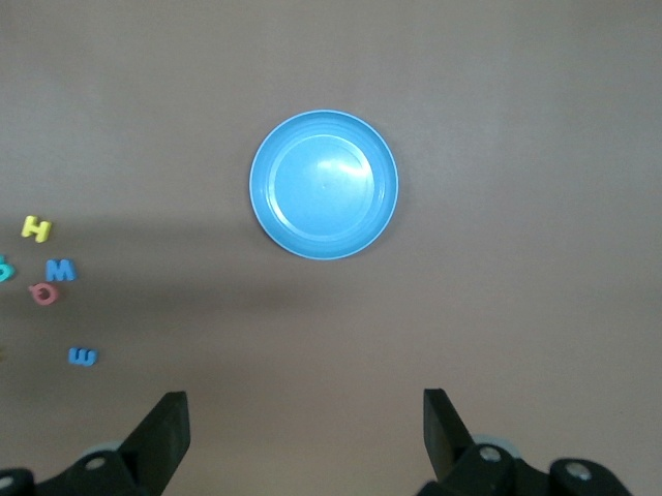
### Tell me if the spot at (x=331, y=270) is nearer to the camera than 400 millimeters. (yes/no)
no

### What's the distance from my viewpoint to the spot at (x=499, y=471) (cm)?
Close to 9.7 centimeters.

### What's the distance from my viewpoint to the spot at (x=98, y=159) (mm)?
Approximately 553 millimeters.

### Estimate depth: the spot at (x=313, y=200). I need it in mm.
557 millimeters or so.

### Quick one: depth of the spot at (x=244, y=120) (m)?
I'd estimate 0.545 meters.

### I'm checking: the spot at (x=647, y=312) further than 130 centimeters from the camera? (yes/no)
no

